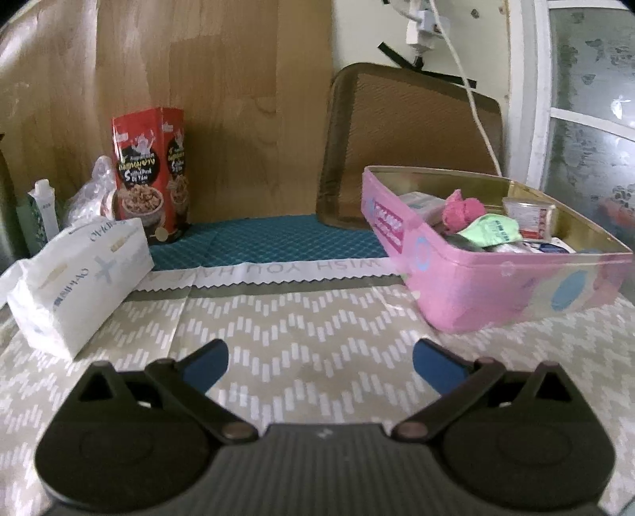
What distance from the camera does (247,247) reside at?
34.2cm

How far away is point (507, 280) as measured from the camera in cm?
18.6

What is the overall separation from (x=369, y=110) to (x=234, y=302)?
374mm

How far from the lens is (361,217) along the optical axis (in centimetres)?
43.1

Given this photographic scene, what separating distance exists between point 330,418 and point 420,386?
0.060 metres

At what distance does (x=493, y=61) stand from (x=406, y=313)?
0.592 m

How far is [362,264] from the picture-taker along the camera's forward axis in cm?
30.2

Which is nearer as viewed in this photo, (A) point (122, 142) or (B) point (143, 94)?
(A) point (122, 142)

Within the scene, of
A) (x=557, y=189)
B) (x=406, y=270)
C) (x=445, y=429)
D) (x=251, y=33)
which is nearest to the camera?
(x=445, y=429)

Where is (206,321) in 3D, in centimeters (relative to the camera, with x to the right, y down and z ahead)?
(-9.3, 4.0, 21.7)

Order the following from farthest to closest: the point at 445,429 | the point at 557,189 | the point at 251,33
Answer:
the point at 557,189
the point at 251,33
the point at 445,429

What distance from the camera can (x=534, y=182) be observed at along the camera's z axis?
506 mm

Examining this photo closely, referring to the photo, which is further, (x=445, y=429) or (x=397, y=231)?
(x=397, y=231)

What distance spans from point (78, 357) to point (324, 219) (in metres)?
0.362

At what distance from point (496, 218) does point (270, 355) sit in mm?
285

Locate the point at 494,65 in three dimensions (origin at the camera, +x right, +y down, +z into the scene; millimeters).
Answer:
(360, -436, 429)

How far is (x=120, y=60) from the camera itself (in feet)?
0.971

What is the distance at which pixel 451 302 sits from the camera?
19.8 cm

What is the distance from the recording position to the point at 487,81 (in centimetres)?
44.8

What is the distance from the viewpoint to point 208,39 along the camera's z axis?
0.323 m

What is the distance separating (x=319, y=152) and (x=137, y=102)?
32.8 centimetres

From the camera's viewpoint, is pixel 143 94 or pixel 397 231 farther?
pixel 143 94

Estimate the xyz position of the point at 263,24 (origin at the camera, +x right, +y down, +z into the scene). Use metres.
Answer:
(-0.096, -0.385, 0.330)
